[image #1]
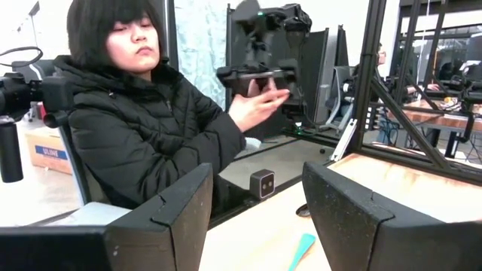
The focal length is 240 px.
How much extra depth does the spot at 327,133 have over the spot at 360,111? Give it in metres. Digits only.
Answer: 0.159
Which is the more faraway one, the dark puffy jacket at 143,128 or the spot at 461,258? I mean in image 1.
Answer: dark puffy jacket at 143,128
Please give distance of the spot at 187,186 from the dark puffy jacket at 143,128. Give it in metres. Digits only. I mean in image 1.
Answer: 0.485
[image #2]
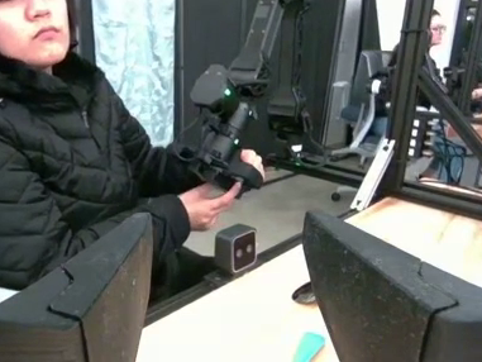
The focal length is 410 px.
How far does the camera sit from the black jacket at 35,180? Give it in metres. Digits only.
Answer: 0.503
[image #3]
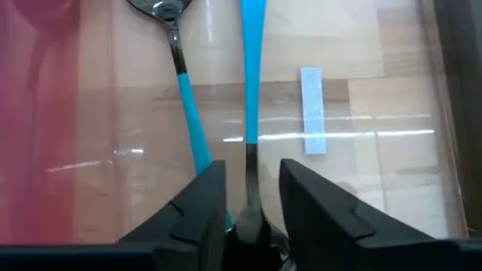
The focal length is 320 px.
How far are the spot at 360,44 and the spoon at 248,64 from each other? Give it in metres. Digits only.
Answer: 0.056
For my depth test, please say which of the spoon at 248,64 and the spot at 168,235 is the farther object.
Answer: spoon at 248,64
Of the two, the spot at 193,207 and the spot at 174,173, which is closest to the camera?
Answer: spot at 193,207
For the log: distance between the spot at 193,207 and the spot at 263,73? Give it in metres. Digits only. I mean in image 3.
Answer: 0.091
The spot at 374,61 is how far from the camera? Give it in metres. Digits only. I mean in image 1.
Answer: 0.717
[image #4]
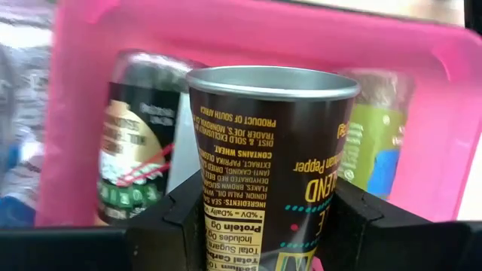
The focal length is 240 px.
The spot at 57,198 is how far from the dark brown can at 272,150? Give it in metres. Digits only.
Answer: 0.117
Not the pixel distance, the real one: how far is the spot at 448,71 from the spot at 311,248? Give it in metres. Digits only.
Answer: 0.104
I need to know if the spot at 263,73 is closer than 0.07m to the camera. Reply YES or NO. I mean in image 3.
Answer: NO
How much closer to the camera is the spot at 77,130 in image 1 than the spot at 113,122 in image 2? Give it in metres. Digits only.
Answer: 0.182
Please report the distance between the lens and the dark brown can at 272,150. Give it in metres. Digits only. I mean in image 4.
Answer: 0.063
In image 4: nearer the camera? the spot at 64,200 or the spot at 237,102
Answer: spot at 237,102
